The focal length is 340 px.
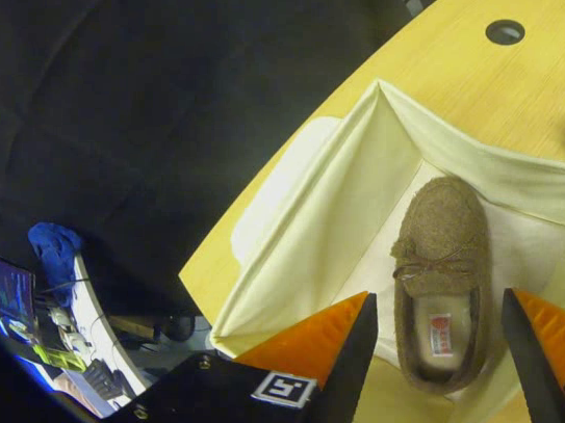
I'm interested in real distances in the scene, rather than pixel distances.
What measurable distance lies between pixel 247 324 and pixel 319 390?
0.20m

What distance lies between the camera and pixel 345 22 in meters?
0.76

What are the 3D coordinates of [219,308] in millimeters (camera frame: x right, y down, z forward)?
(-109, 165, 503)

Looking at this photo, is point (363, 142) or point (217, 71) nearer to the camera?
point (363, 142)

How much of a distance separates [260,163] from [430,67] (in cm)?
69.2

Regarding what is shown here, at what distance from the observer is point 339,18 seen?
29.19 inches

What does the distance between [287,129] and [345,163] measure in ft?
2.47

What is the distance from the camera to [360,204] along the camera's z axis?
0.31m

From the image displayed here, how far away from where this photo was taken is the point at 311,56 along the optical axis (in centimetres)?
81.0

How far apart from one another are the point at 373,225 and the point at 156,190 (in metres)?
0.72

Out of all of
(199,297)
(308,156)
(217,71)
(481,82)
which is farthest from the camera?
(217,71)

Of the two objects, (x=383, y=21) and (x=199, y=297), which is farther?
(x=383, y=21)

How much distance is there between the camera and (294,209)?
0.843 feet

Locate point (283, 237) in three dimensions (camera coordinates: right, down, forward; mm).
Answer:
(0, 22, 263)

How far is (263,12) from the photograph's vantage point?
0.65 meters

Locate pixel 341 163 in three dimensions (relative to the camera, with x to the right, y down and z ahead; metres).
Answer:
(0.046, -0.042, 0.259)

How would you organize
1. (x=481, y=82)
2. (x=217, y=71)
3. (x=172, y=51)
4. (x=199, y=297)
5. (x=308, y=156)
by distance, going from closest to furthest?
(x=481, y=82) < (x=308, y=156) < (x=199, y=297) < (x=172, y=51) < (x=217, y=71)

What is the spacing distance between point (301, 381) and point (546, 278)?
292 mm

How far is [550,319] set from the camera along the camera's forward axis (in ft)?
0.30

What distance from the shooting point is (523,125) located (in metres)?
0.30

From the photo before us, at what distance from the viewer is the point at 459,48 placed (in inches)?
14.83

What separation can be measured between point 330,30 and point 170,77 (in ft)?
1.41

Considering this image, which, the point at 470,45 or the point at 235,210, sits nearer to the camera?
the point at 470,45
